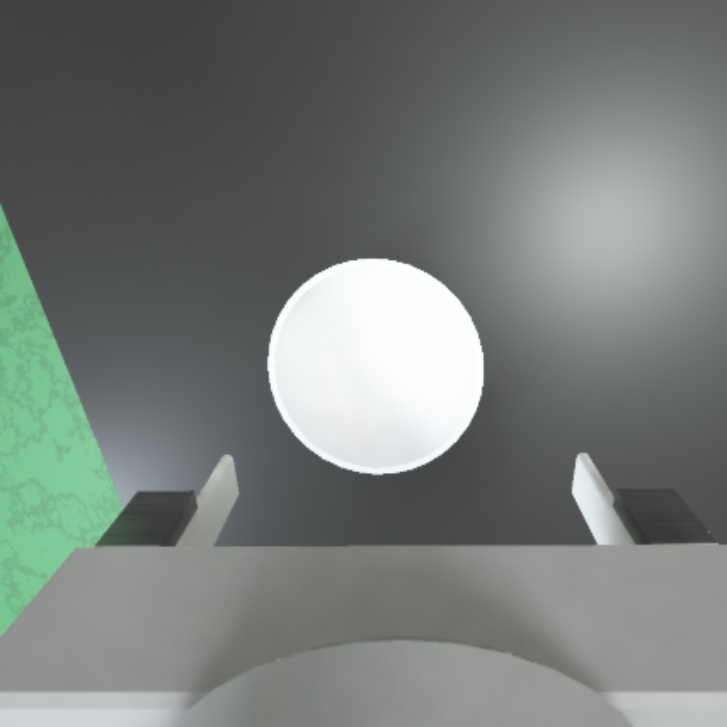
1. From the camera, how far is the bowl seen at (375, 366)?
Approximately 25.4 centimeters
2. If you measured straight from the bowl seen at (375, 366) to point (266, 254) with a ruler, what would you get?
Approximately 7.9 centimeters
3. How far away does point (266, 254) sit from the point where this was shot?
Approximately 25.9 centimeters
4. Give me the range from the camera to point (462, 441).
Approximately 25.5 centimeters
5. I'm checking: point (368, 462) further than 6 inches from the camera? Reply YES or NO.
YES
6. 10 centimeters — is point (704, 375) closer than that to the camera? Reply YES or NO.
NO
